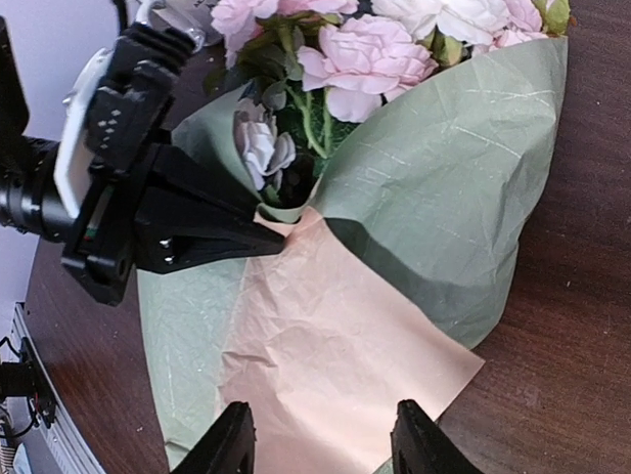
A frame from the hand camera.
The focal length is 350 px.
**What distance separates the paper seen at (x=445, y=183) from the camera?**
approx. 14.2 centimetres

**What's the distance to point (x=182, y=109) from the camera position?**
approx. 35.7 centimetres

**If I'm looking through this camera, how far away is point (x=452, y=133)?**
approx. 14.1 centimetres

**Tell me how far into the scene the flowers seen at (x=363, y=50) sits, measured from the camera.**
approx. 13.7 centimetres

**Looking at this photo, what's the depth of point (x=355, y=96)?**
approx. 14.6 centimetres

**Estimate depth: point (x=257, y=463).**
approx. 15.1 centimetres

